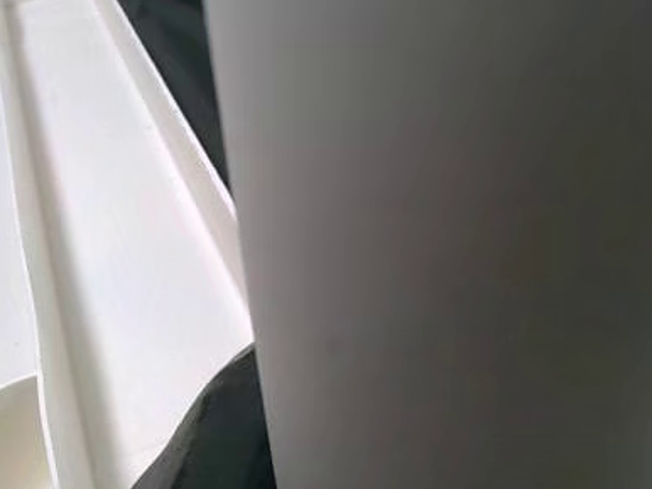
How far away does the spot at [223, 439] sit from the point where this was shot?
62 mm.

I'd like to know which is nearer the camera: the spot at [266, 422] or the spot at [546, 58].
The closer one is the spot at [546, 58].

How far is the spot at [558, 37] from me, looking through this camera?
I'd estimate 40 mm.

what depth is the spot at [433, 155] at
The depth is 44 mm.

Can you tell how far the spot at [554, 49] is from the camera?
I'd estimate 40 mm.

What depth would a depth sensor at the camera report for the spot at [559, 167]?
43 mm from the camera.

